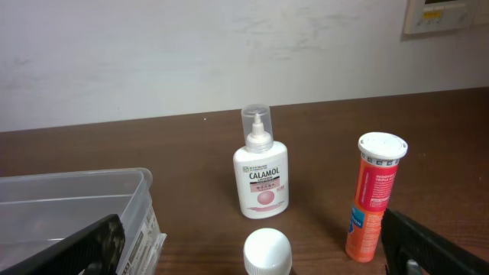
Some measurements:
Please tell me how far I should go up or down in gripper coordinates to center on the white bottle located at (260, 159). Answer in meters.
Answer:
The gripper should go 0.064 meters down.
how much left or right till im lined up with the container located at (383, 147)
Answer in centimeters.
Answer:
10.8 centimeters right, more or less.
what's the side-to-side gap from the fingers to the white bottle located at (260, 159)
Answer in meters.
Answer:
It's 0.019 meters right.
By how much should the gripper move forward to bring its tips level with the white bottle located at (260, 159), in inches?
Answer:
Looks like 6.5 inches.
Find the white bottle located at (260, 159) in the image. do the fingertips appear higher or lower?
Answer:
In the image, the fingertips appear lower than the white bottle located at (260, 159).
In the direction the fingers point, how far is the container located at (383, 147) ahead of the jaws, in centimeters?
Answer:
9.8 centimeters more.
